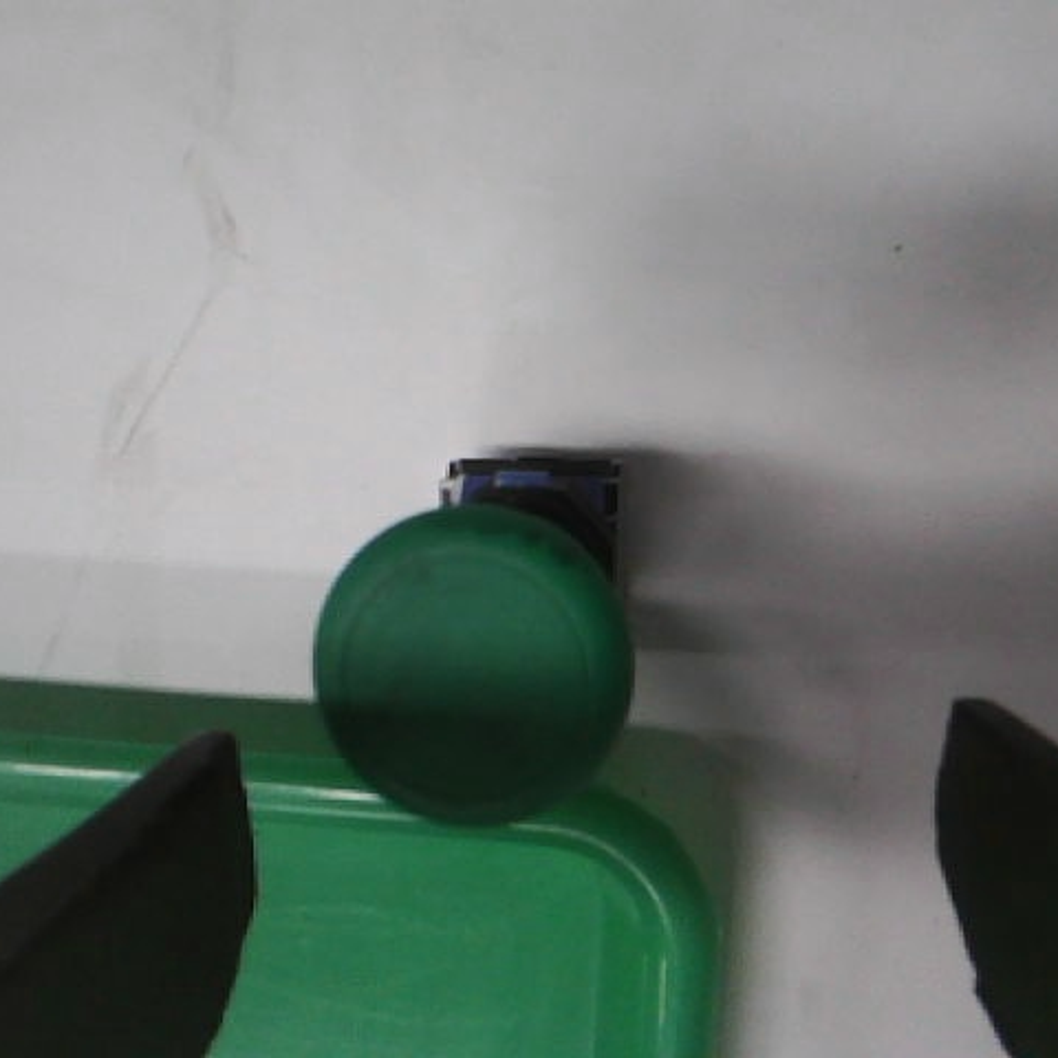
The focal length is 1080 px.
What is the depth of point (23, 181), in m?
0.203
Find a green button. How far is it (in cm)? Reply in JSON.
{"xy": [472, 651], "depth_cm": 12.8}
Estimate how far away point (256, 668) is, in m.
0.207
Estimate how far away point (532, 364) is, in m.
0.199
